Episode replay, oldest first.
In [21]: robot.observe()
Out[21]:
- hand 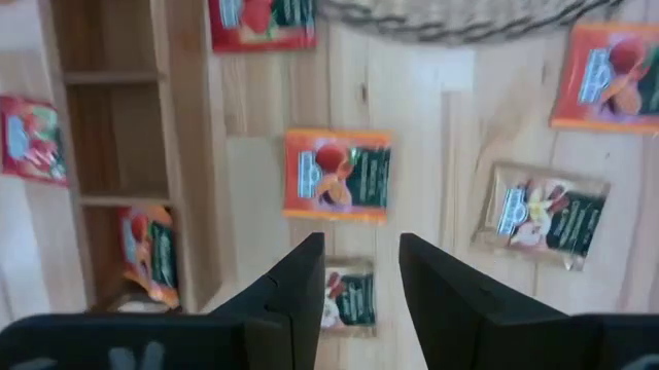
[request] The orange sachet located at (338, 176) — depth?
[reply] approximately 23.9cm
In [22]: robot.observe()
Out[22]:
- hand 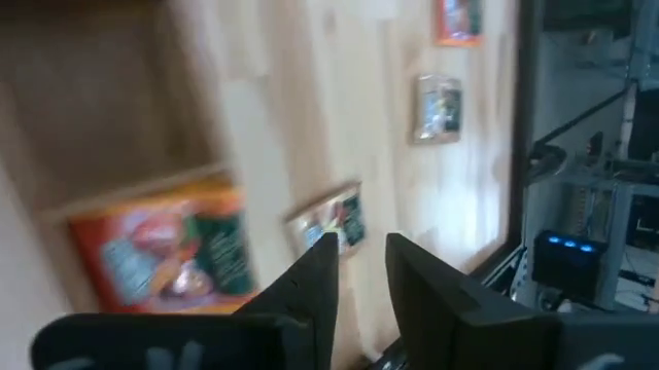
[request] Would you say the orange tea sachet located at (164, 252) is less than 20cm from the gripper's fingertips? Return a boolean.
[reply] true
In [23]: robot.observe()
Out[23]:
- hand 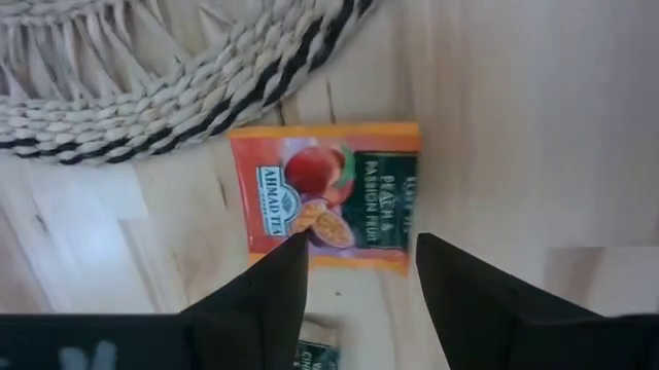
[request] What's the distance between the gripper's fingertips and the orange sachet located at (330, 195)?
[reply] approximately 2.4cm
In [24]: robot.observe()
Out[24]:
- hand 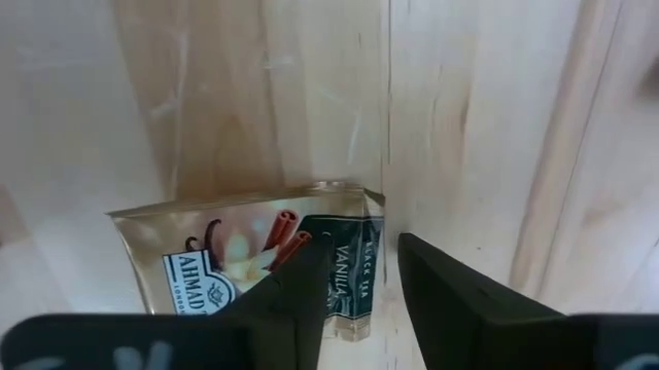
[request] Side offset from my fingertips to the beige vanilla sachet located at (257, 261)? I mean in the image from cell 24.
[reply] 2.9cm left
